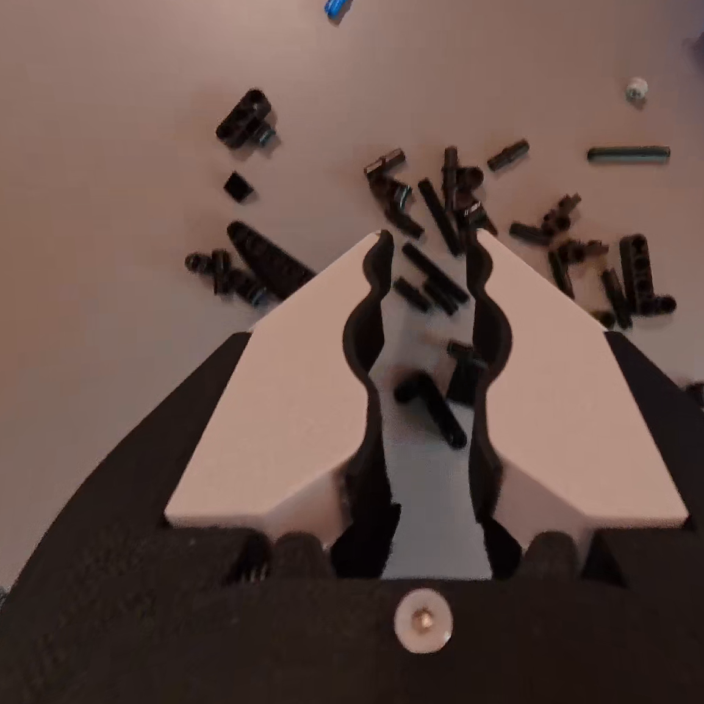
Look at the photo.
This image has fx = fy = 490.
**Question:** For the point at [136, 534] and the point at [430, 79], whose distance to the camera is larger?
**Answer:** The point at [430, 79]

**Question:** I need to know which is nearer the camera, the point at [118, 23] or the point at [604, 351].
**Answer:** The point at [604, 351]

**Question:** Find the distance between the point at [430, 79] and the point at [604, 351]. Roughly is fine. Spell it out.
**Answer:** Fourteen centimetres

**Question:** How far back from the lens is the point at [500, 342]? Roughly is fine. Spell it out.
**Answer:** Ten centimetres

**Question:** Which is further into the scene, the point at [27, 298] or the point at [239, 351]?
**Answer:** The point at [27, 298]

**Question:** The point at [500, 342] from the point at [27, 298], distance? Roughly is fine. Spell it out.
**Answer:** Eighteen centimetres

